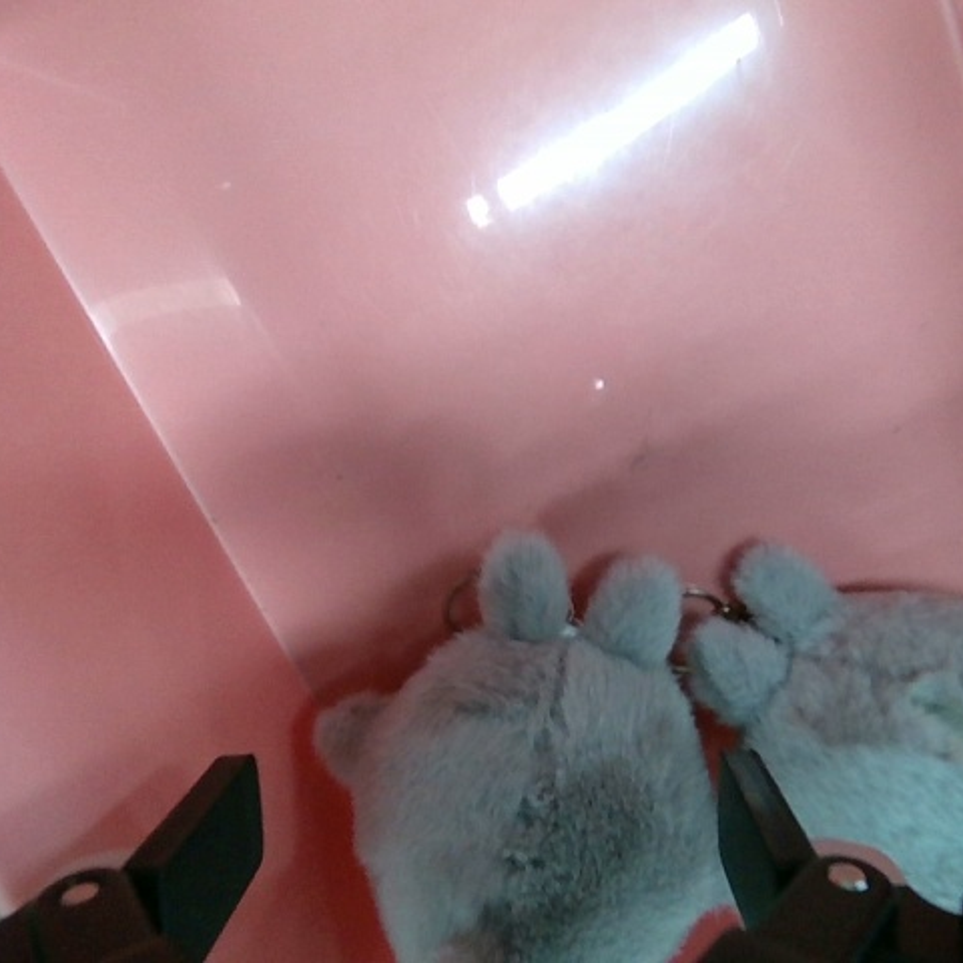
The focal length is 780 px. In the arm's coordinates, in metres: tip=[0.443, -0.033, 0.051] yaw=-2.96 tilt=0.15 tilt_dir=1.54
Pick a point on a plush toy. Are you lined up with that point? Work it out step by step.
Plush toy: at (528, 783)
Going straight down, the gripper lands at: (489, 767)
Offset right in the image ≈ 0.009 m
Offset up in the image ≈ -0.002 m
Image right, in the arm's axes = (cos(yaw), sin(yaw)) = (cos(-2.96), sin(-2.96)) = (-0.984, -0.181)
Image up, in the arm's axes = (-sin(yaw), cos(yaw)) = (0.181, -0.984)
Move = offset right * image right + offset up * image up = 0.009 * (-0.984, -0.181) + (-0.002) * (0.181, -0.984) = (-0.009, 0.000) m
New position = tip + move = (0.443, -0.033) + (-0.009, 0.000) = (0.434, -0.033) m
Length of the move = sqrt((-0.009)^2 + 0.000^2) = 0.009 m
Lined up (within 0.02 m)? 0.009 < 0.02, so yes
